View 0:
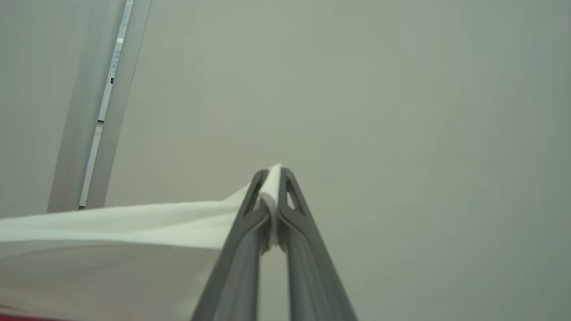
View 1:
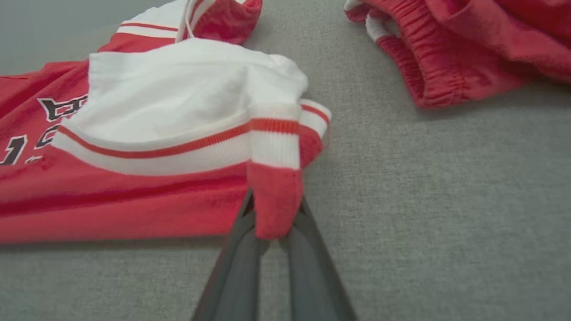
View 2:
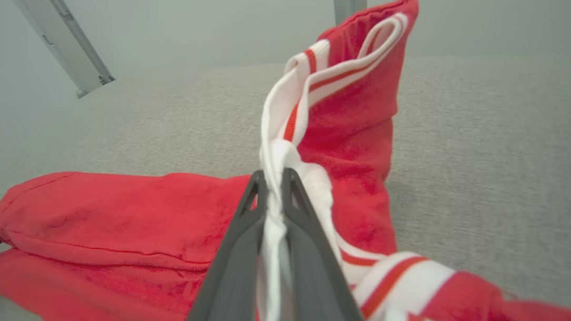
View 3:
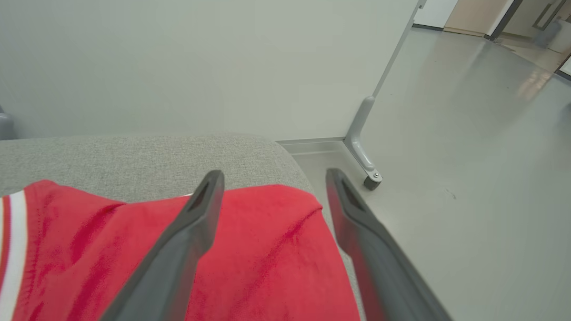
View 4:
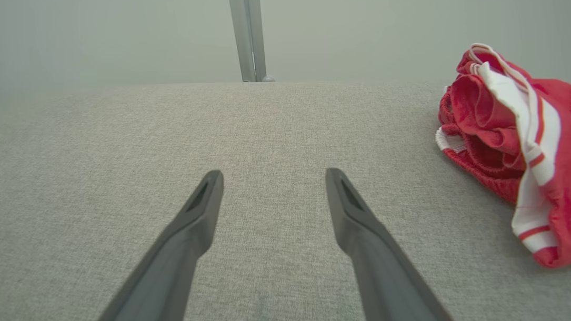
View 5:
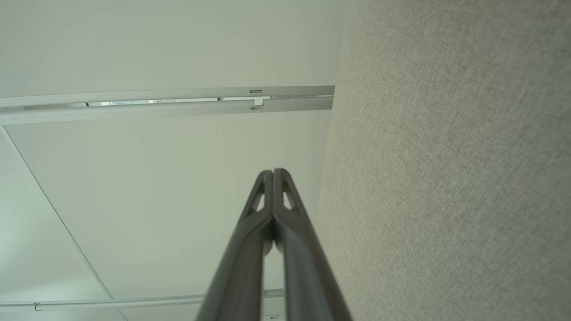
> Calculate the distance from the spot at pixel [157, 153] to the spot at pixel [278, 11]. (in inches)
20.5 inches
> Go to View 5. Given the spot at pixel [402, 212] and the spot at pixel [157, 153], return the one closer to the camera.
the spot at pixel [402, 212]
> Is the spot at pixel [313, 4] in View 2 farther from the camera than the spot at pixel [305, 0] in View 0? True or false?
true
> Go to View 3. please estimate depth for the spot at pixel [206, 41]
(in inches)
21.3 inches
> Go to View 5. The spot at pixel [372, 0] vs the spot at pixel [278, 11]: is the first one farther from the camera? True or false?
false
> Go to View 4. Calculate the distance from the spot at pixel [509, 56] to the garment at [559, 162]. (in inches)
26.6 inches
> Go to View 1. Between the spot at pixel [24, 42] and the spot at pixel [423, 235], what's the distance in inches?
42.7 inches
